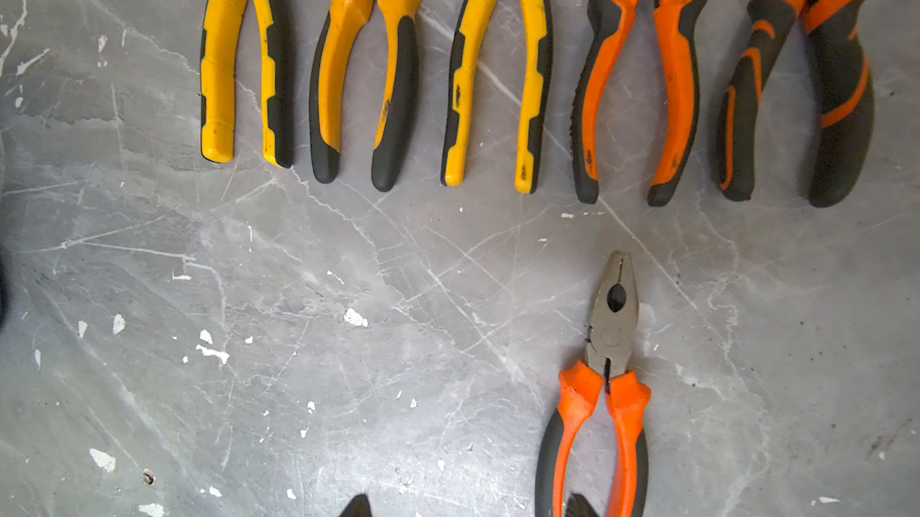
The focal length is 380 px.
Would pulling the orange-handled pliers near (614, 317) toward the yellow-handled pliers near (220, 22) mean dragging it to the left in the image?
yes
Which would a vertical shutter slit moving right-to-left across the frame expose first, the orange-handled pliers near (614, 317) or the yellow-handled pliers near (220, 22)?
the orange-handled pliers
